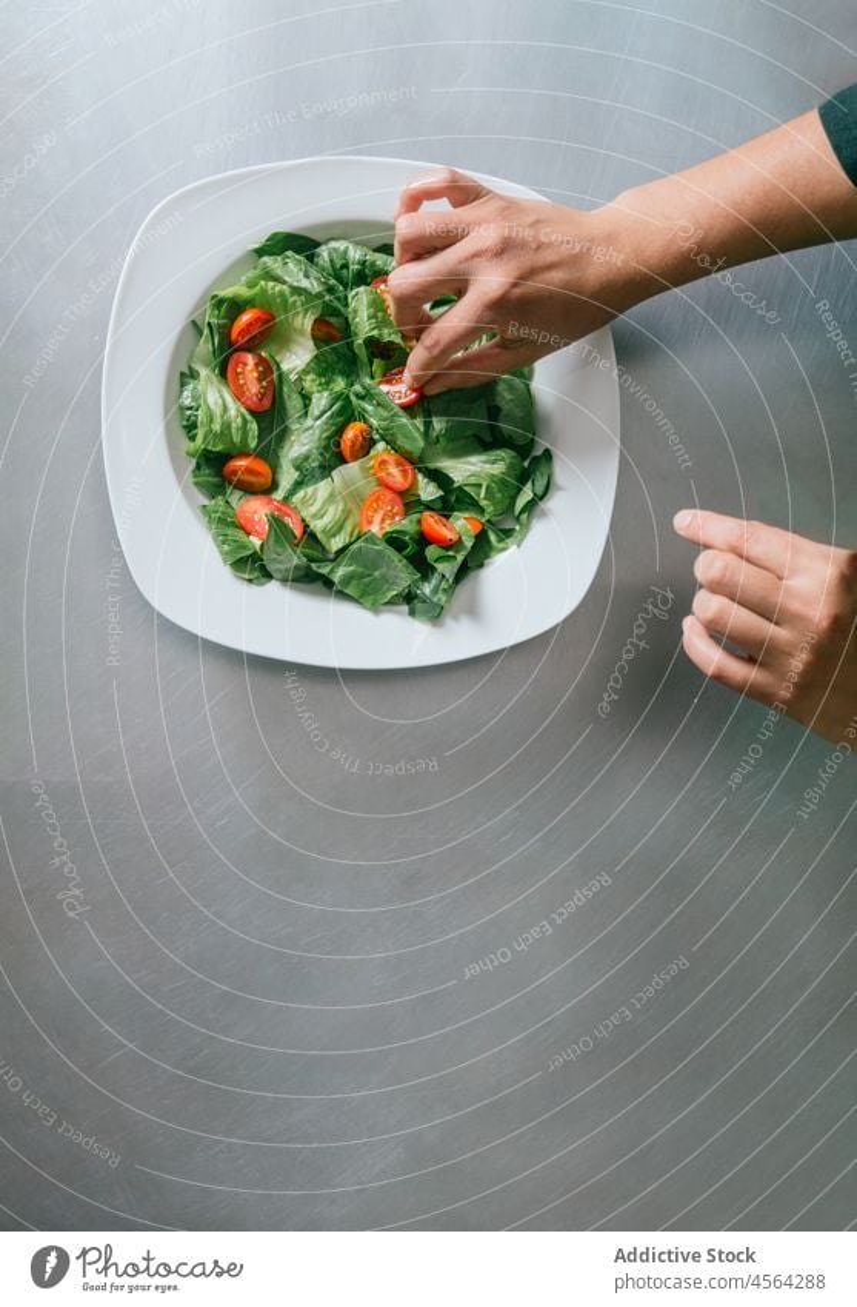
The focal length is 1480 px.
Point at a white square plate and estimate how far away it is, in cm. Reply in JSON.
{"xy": [171, 499], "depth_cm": 77.9}
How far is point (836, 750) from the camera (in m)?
0.837
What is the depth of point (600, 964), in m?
0.829
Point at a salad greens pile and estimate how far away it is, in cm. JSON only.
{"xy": [336, 430], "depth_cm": 79.8}
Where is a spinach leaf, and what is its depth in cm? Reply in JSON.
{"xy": [371, 571], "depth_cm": 78.4}
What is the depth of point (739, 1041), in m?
0.834
